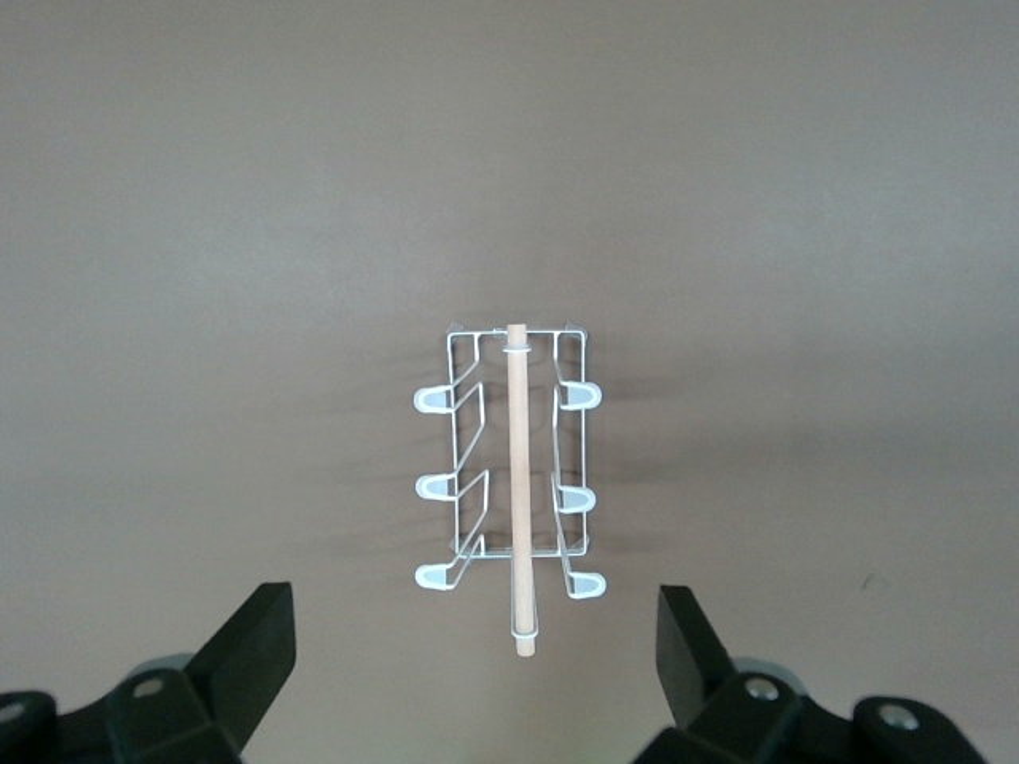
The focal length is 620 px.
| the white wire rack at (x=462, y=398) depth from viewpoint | 0.603 m. |
